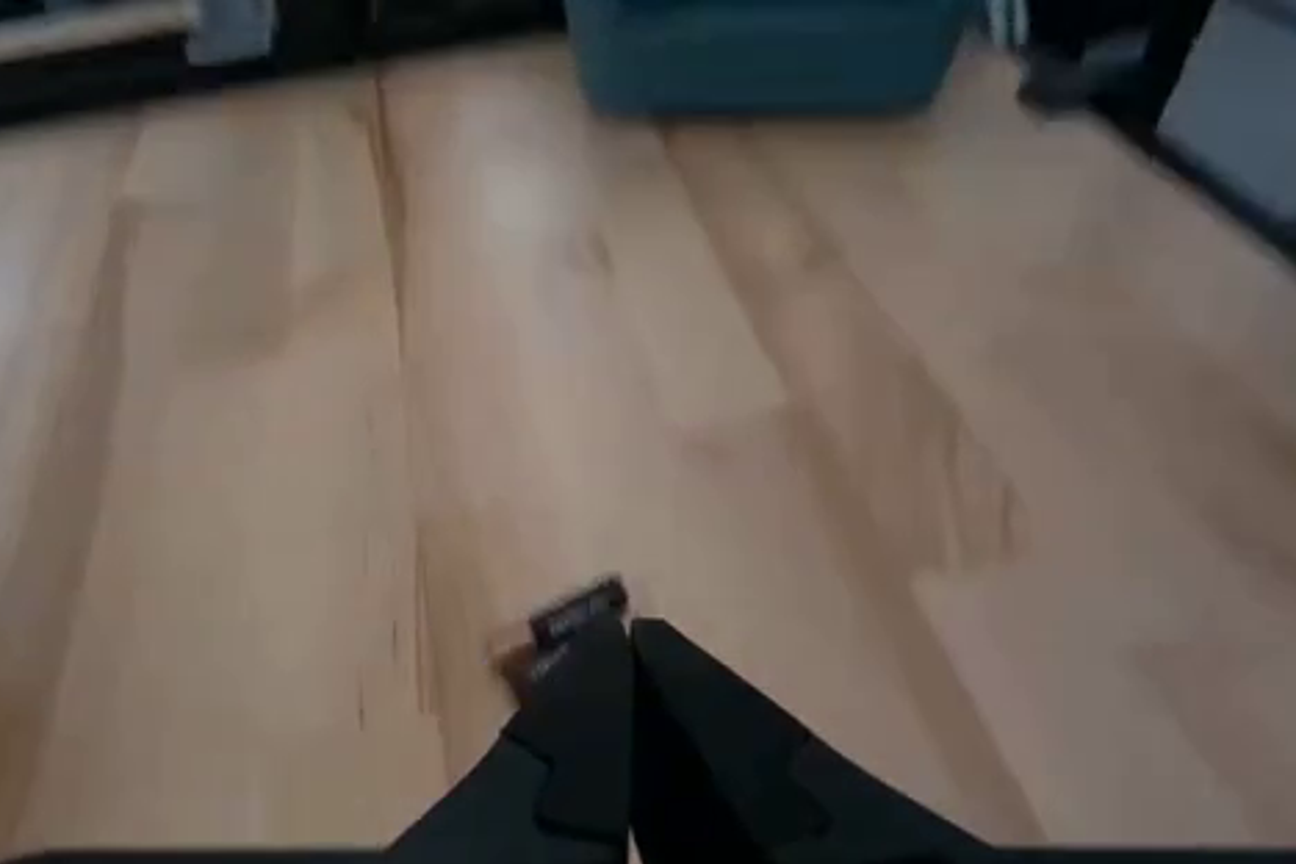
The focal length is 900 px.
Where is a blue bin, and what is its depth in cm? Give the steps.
Location: (677, 56)
Edge pixels: (577, 56), (951, 56)
Apparent size = 951 - 577 = 374 px
Actual size ≈ 17.5 cm
Depth = focal length · actual size / apparent size = 900 · 17.5 / 374 = 42.1 cm
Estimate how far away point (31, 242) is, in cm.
44.2
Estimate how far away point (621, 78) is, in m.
0.439
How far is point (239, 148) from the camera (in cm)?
48.7
